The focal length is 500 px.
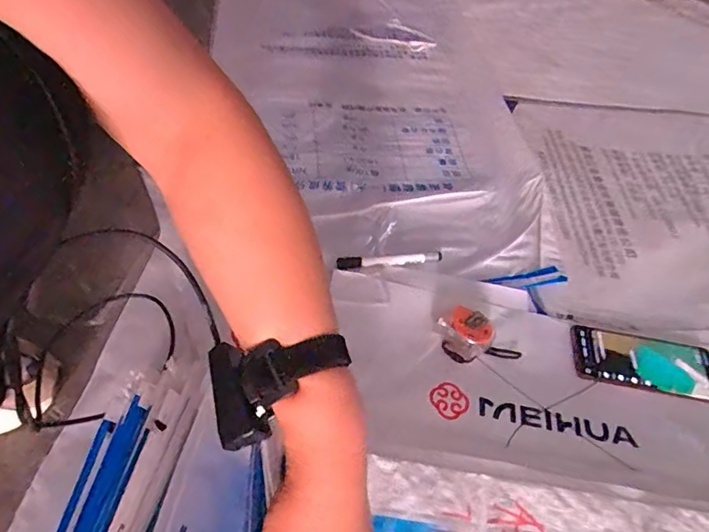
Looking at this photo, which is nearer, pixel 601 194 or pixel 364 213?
pixel 364 213

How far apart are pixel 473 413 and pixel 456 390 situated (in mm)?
30

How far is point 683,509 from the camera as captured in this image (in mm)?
495

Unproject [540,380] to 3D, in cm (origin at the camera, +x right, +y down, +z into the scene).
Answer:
(22.1, 13.6, 61.6)

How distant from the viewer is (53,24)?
0.22 metres

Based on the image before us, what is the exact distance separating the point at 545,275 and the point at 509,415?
0.22m

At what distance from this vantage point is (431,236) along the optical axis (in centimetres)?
77.1

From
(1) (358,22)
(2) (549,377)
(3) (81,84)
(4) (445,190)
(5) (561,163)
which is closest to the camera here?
(3) (81,84)

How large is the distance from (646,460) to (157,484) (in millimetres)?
496

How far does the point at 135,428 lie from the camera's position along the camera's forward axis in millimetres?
419

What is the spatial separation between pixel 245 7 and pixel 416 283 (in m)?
1.02

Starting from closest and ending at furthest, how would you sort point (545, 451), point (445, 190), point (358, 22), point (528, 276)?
point (545, 451), point (528, 276), point (445, 190), point (358, 22)

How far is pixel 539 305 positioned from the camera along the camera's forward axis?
2.258 ft

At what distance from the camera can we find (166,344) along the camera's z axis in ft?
1.86

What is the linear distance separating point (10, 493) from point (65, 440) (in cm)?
6.3

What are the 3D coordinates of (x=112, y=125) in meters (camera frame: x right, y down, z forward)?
(-0.136, -0.079, 0.275)

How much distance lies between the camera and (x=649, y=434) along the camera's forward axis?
0.59m

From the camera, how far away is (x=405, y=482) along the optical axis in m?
0.47

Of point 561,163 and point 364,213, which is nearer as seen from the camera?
point 364,213

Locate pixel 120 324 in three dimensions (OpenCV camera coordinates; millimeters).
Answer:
(-277, 69, 575)

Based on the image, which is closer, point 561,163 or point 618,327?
point 618,327

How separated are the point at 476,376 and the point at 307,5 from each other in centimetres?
103.4

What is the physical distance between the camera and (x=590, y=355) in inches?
25.28
